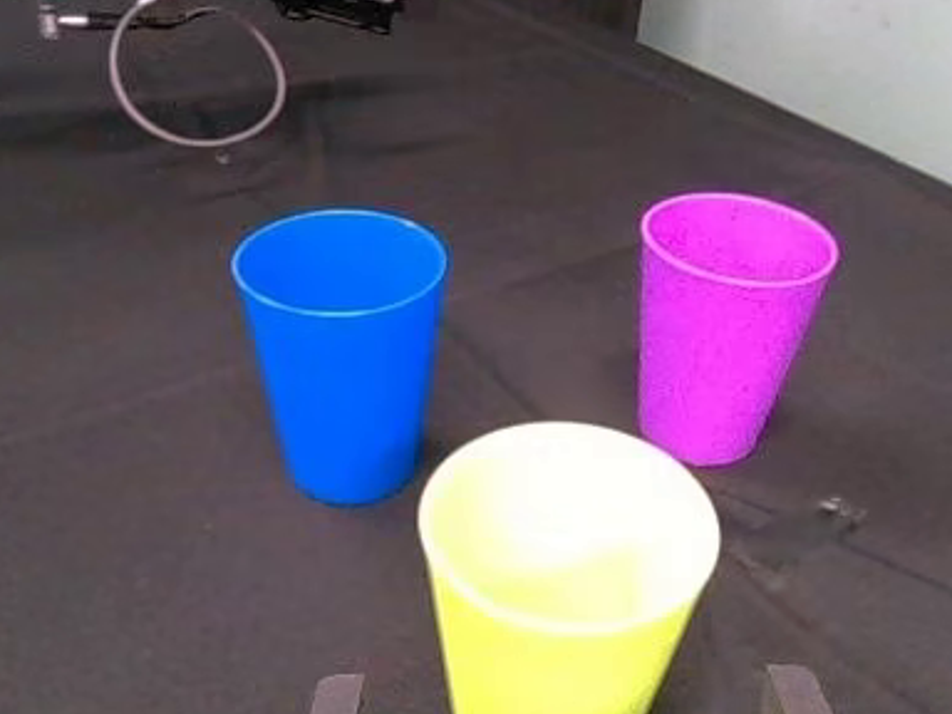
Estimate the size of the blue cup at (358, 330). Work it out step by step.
True span ~ 9.2 cm
Edges: (325, 212), (401, 484)
Span in pixels = sqrt((401 - 325)**2 + (484 - 212)**2) = 282 px
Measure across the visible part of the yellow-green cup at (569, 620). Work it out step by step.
True span ~ 5.4 cm
Edges: (427, 556), (669, 665)
Span in pixels = sqrt((669 - 427)**2 + (665 - 556)**2) = 265 px
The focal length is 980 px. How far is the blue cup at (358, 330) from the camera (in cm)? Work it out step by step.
Depth = focal length * true span / span in pixels = 980 * 9.2 / 282 = 32.0 cm
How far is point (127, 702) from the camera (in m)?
0.258
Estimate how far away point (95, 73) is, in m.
0.630
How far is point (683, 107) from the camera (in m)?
0.636
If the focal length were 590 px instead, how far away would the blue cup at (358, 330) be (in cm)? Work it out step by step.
Depth = focal length * true span / span in pixels = 590 * 9.2 / 282 = 19.2 cm
